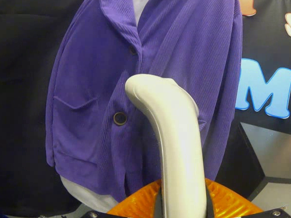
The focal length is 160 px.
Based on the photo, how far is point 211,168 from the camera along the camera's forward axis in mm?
266

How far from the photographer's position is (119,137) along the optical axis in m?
0.240

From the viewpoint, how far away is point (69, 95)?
0.302 metres

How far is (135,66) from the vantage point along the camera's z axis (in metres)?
0.234

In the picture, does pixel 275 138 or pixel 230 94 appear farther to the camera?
pixel 275 138

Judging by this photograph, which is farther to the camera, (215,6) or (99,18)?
(99,18)

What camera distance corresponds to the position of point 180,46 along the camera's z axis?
0.764 feet

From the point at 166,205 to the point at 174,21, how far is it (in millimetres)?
265

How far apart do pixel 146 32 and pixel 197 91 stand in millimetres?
141

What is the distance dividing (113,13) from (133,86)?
0.669 feet

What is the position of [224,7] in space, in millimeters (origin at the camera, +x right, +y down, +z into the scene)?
(123, -209, 203)

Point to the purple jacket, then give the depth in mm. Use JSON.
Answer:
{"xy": [164, 70], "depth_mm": 234}

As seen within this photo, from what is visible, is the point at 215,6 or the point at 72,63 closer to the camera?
the point at 215,6

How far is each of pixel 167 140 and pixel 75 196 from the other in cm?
40.7

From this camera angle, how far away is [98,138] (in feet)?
0.879

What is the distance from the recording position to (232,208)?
0.233ft

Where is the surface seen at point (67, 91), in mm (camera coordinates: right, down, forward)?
(-164, -39, 304)

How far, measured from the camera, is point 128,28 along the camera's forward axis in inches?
8.92
